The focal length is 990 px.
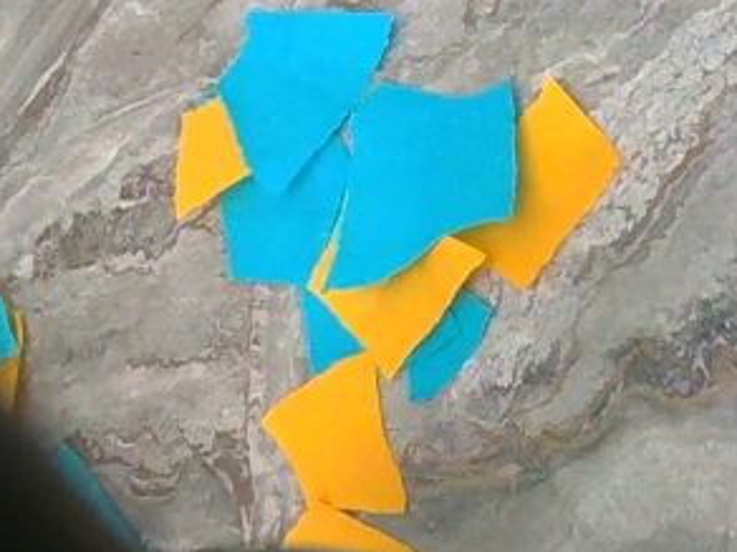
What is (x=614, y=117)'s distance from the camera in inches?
10.80

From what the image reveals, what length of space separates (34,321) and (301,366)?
18.1 cm

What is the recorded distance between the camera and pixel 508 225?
28.8 centimetres

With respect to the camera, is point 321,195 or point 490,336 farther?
point 321,195

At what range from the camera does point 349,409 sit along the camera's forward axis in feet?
1.039

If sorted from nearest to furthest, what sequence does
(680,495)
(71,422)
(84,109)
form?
(680,495) < (71,422) < (84,109)

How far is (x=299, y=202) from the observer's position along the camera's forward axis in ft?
1.135

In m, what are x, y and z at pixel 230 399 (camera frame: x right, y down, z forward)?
(-0.051, 0.045, 0.355)

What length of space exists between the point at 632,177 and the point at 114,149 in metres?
0.245

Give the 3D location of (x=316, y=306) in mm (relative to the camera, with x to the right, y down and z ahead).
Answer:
(-18, 10, 333)

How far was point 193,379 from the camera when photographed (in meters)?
0.370

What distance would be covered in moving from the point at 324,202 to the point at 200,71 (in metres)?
0.099

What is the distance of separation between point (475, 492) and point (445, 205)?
84 mm

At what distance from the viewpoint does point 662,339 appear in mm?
255

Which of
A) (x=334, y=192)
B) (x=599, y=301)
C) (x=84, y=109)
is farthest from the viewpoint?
(x=84, y=109)

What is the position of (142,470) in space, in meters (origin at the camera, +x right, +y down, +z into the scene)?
(-0.090, 0.077, 0.382)

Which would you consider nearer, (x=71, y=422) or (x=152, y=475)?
(x=152, y=475)

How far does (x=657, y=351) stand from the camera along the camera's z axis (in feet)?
0.836

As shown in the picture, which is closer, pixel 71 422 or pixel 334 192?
pixel 334 192

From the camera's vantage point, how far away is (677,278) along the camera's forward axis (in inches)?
10.03

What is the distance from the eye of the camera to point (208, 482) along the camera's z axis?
35.5 cm

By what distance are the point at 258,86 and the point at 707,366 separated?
0.195 metres

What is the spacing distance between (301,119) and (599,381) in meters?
0.146
